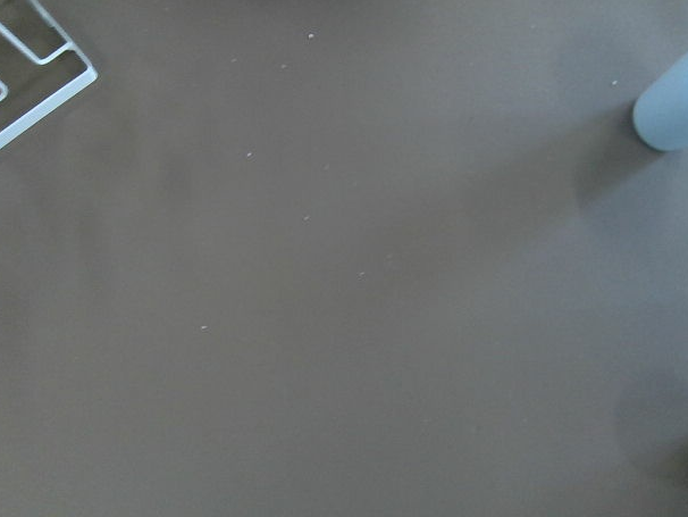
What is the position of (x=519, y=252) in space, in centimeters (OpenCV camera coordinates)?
(13.8, -0.4, 41.5)

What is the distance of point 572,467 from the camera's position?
392 millimetres

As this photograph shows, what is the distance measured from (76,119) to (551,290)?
381 mm

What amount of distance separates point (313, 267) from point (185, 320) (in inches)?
3.89

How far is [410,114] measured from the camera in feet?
1.39

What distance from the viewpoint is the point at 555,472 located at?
1.280 ft

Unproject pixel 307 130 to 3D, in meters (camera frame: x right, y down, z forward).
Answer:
(-0.029, -0.099, 0.409)

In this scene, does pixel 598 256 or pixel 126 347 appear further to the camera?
pixel 598 256

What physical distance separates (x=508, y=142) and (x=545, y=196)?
5.3 centimetres

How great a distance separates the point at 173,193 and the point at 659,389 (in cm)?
40.2

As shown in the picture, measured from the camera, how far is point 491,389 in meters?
0.39

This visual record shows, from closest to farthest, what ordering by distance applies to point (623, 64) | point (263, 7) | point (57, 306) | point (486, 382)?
point (57, 306), point (486, 382), point (263, 7), point (623, 64)

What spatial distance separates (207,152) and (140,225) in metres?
0.07

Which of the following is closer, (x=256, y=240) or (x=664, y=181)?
(x=256, y=240)

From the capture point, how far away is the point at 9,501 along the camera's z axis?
0.34 m

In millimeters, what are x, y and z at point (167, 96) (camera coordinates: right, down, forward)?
(-133, -123, 400)

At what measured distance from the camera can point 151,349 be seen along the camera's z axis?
0.37 metres

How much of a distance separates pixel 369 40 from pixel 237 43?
0.10 m

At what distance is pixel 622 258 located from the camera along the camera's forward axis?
0.42 meters

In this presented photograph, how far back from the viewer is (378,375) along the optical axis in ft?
1.26

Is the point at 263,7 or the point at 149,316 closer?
the point at 149,316

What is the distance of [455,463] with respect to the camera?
38.2 centimetres

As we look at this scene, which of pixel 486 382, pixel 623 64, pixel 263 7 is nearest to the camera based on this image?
pixel 486 382
